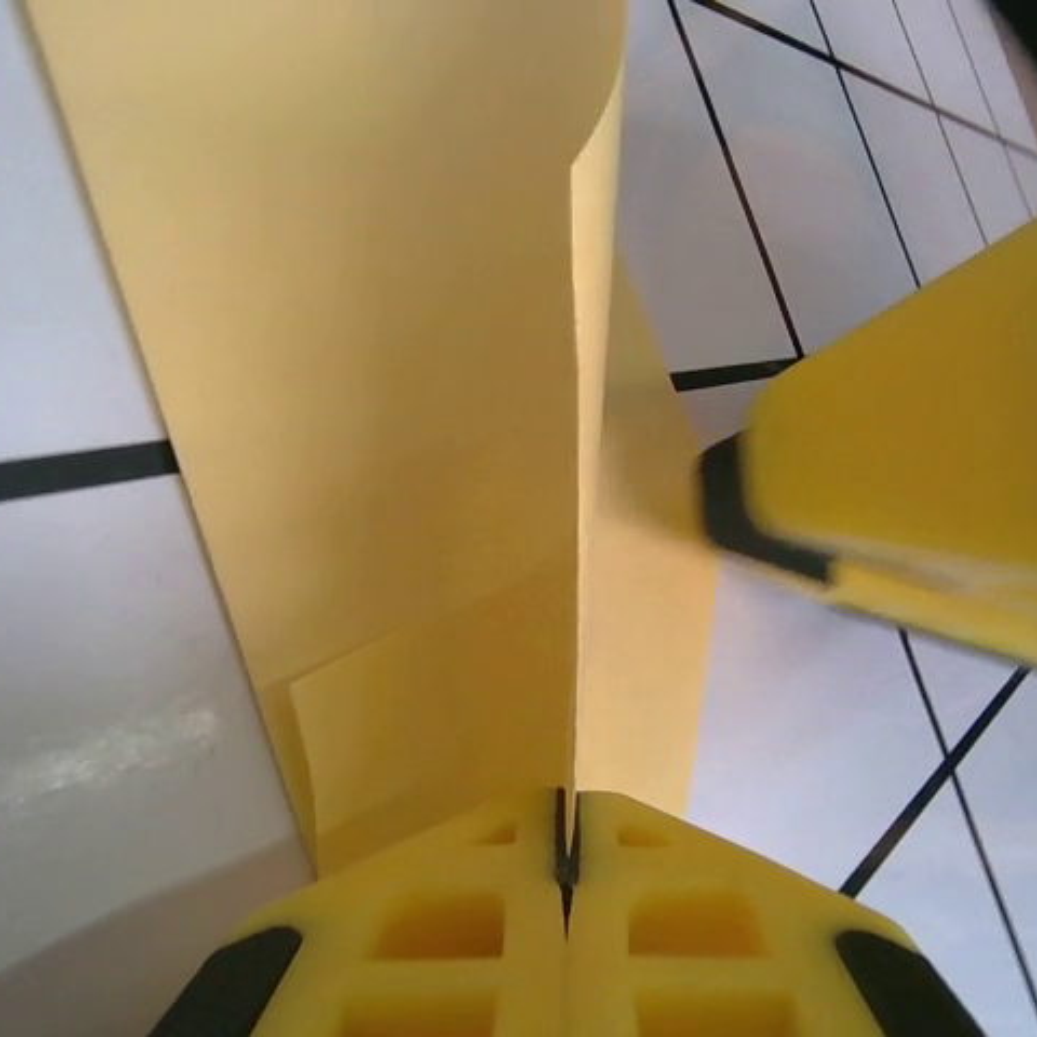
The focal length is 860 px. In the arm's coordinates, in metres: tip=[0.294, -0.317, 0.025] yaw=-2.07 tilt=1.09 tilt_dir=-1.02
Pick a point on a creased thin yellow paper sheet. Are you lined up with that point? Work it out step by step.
Creased thin yellow paper sheet: pixel (387, 325)
Going straight down, the gripper lands at: (473, 841)
Error right in the picture: about -0.019 m
Error up in the picture: about 0.067 m
Picture right, in the arm's axes = (cos(yaw), sin(yaw)) = (cos(-2.07), sin(-2.07)) = (-0.479, -0.878)
Picture up, in the arm's axes = (-sin(yaw), cos(yaw)) = (0.878, -0.479)
Move = error right * picture right + error up * picture up = -0.019 * (-0.479, -0.878) + 0.067 * (0.878, -0.479) = (0.068, -0.015) m
Goal = tip + move = (0.294, -0.317) + (0.068, -0.015) = (0.362, -0.332) m
Length of the move = sqrt(0.068^2 + (-0.015)^2) = 0.070 m
Lined up (within 0.02 m)? 0.070 >= 0.02, so no
